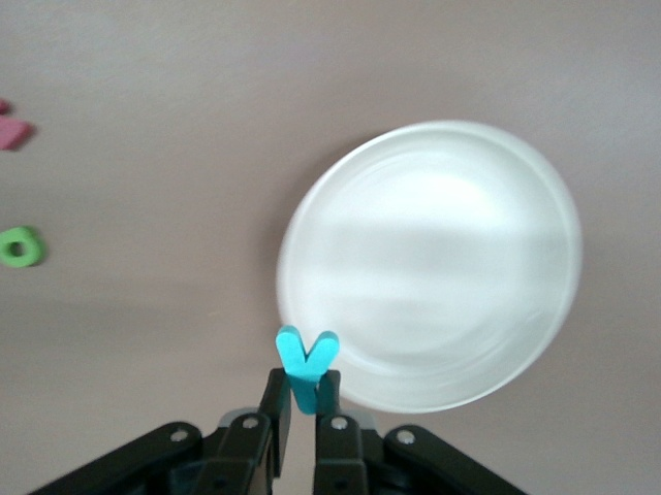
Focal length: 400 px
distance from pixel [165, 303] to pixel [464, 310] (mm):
212
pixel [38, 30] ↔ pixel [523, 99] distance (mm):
297
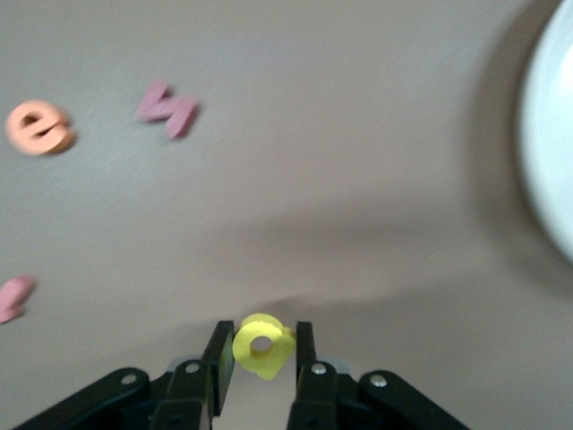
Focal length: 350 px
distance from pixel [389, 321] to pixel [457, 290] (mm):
44
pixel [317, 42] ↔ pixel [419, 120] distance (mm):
71
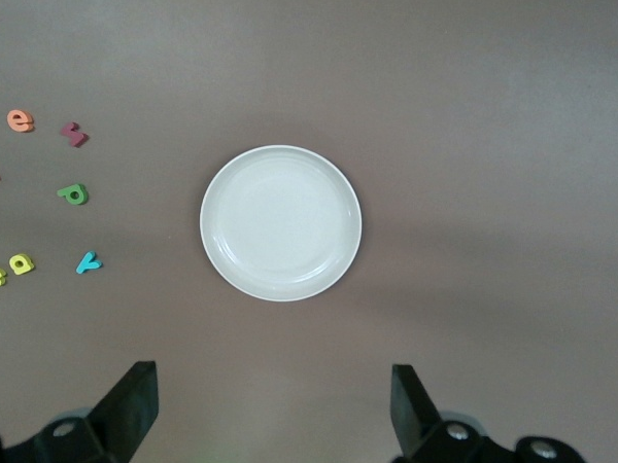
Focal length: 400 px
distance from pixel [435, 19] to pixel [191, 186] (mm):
350
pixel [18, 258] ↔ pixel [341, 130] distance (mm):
458
